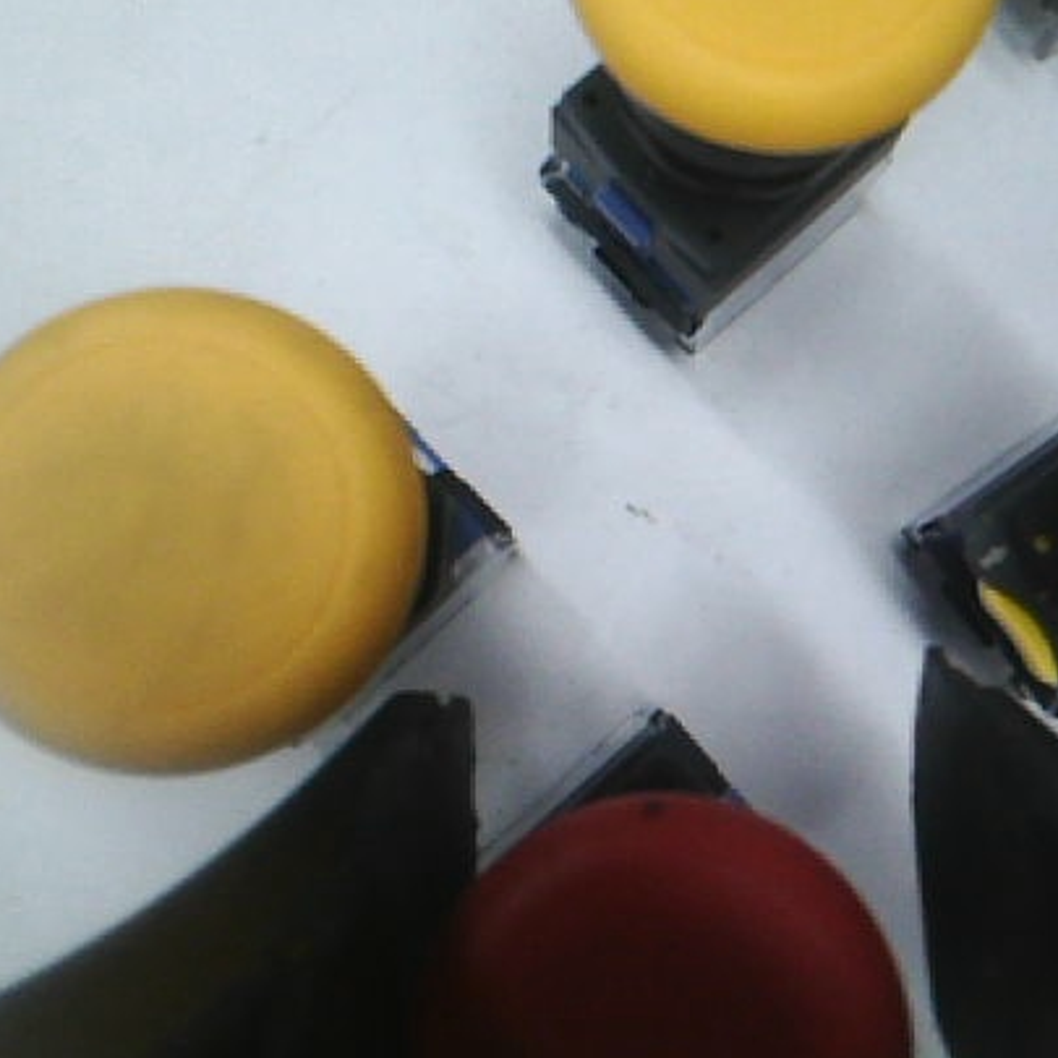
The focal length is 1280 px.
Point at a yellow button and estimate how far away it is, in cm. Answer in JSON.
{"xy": [176, 500], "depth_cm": 9.8}
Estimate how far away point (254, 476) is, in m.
0.099
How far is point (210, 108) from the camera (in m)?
0.179
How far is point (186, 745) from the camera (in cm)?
9.7
